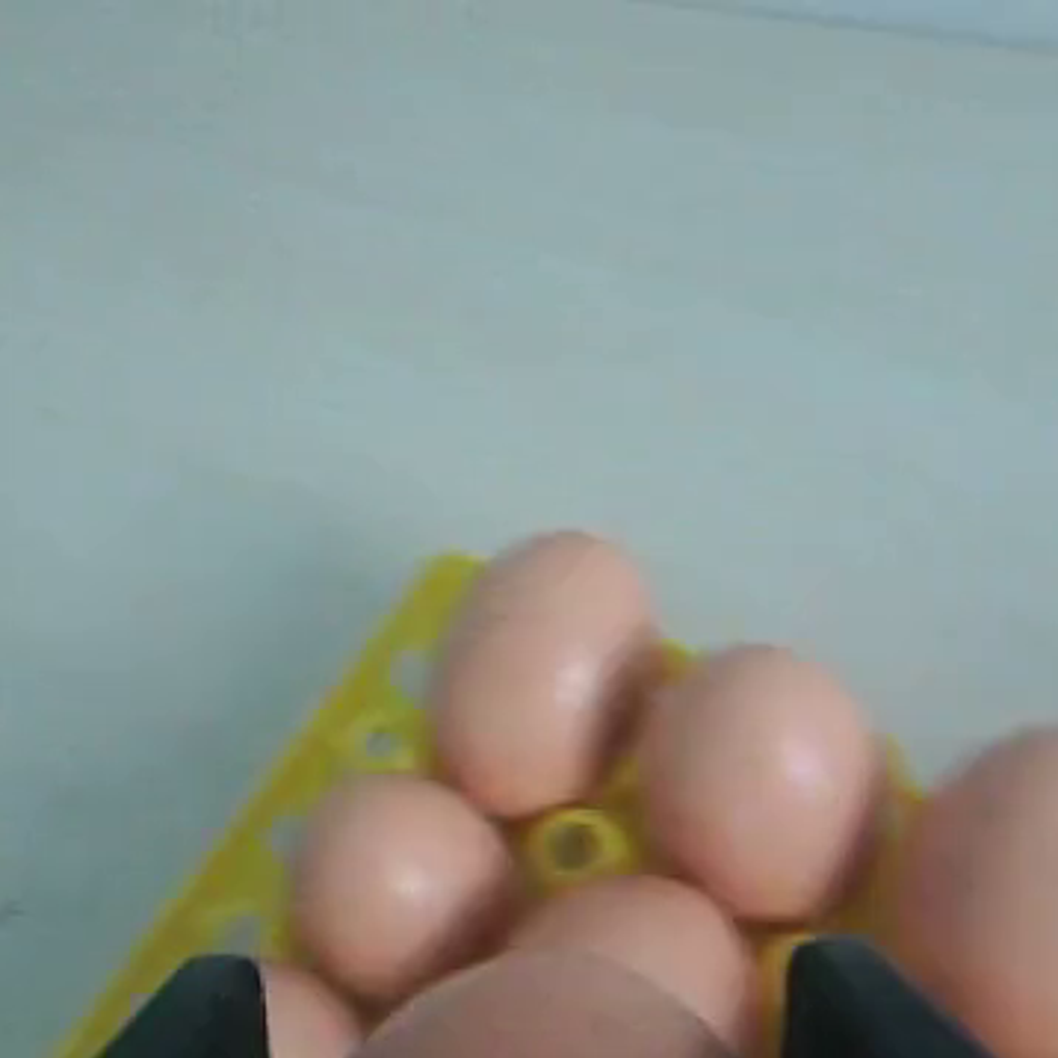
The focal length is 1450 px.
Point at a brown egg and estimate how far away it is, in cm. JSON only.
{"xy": [760, 766], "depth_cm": 23.3}
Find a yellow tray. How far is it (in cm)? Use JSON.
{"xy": [367, 725], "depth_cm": 29.1}
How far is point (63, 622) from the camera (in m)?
0.40
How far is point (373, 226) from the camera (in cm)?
44.1
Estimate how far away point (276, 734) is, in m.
0.36
